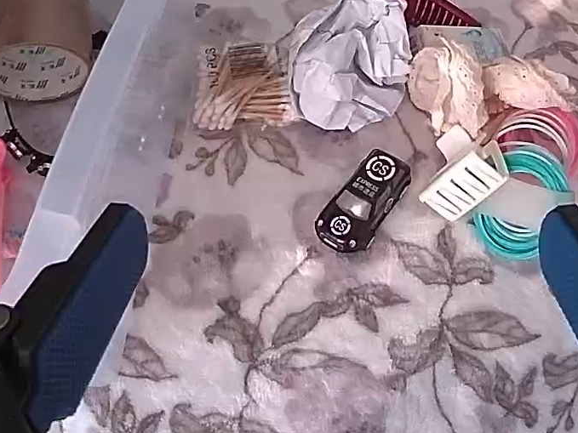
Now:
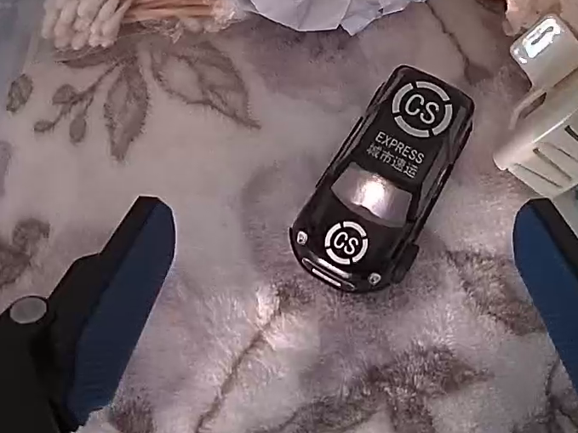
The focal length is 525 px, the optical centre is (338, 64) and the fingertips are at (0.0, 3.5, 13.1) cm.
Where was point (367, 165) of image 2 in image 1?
[351, 190]
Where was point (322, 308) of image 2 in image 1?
[327, 258]
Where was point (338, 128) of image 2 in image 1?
[342, 177]
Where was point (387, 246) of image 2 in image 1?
[359, 229]
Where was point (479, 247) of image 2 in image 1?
[408, 240]
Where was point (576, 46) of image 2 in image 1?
[469, 141]
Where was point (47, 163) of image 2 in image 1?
[192, 185]
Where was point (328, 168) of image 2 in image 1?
[334, 194]
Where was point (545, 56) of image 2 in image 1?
[452, 147]
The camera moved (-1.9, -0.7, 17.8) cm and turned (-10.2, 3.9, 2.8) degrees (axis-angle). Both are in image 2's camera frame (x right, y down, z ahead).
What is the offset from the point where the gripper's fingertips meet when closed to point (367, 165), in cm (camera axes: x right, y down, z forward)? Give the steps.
Same point in image 1: (351, 190)
Lens distortion: too large to triangulate
Depth ≈ 14.1 cm
Right of the camera = (x - centre x) * depth / focal length = (367 - 338) * 14.1 / 525 = 0.8 cm
Down from the camera = (y - centre y) * depth / focal length = (165 - 64) * 14.1 / 525 = 2.7 cm
Offset = (right, down, depth) - fingertips = (0.8, 2.7, 14.1) - (0.0, 3.5, 13.1) = (0.8, -0.8, 1.0) cm
If I closed now, would that point be between the fingertips? maybe
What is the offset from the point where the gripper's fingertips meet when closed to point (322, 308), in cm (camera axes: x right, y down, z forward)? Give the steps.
Same point in image 1: (327, 258)
Lens distortion: large, but it has little effect on this depth
With the camera's turn undone = (327, 258) rotated by (10.2, -3.9, -2.8) degrees = (299, 159)
Disparity in y = 159 - 308 = -149 px
Pixels from centre = 159 - 64 = 95 px
Depth = (focal length * move down - pixels from centre * move ahead) / disparity = (525 * (-0.7) - 95 * 17.8) / (-149) = (-367.5 - 1691) / (-149) = -2058.5 / (-149) = 13.8 cm
Right of the camera ≈ -0.5 cm
Down from the camera ≈ 7.0 cm
Offset = (right, down, depth) - fingertips = (-0.5, 7.0, 13.8) - (0.0, 3.5, 13.1) = (-0.5, 3.5, 0.7) cm
If I closed now, would that point be between the fingertips? no
